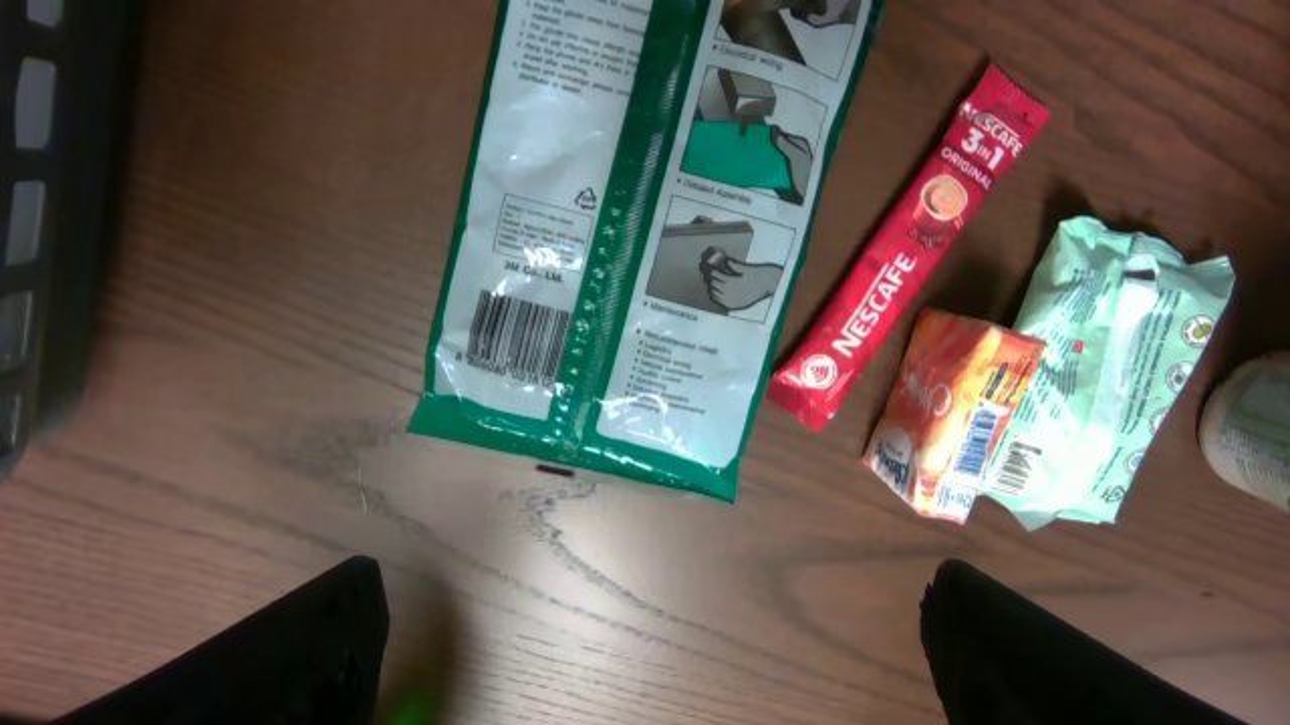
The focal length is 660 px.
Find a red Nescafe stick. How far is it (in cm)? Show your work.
Pixel: (1000, 119)
Edges: (789, 410), (1021, 88)
Size in the image = sqrt((1021 - 789)^2 + (410 - 88)^2) = 397 px
Physical size: about 15.5 cm
Depth = focal length * physical size / size in the image = 660 * 15.5 / 397 = 25.8 cm
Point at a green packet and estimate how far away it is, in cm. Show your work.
Pixel: (666, 103)
Edges: (465, 177), (804, 250)
Size in the image = sqrt((804 - 465)^2 + (250 - 177)^2) = 347 px
Physical size: about 13.2 cm
Depth = focal length * physical size / size in the image = 660 * 13.2 / 347 = 25.1 cm
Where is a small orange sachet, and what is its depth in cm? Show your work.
Pixel: (970, 363)
Edges: (913, 507), (985, 323)
Size in the image = sqrt((985 - 913)^2 + (507 - 323)^2) = 198 px
Physical size: about 7.1 cm
Depth = focal length * physical size / size in the image = 660 * 7.1 / 198 = 23.7 cm
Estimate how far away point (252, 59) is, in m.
0.240
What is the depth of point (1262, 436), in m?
0.265
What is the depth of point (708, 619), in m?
0.307
